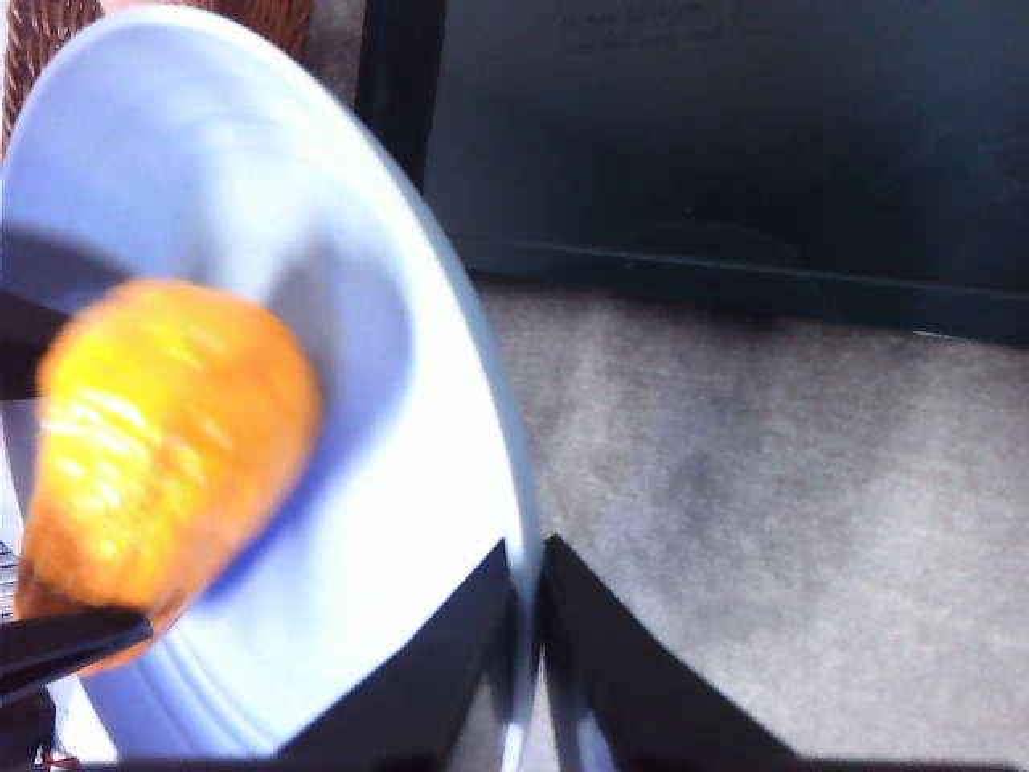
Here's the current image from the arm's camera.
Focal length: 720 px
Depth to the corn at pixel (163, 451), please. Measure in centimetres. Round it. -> I'd estimate 13 cm.
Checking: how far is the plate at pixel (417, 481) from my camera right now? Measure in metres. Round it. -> Its depth is about 0.13 m.
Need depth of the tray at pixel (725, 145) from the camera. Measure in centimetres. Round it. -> The camera is 18 cm from the tray at pixel (725, 145).
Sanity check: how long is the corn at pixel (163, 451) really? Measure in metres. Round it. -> 0.07 m or so.
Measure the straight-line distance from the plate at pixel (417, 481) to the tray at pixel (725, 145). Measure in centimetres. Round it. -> My estimate is 12 cm.
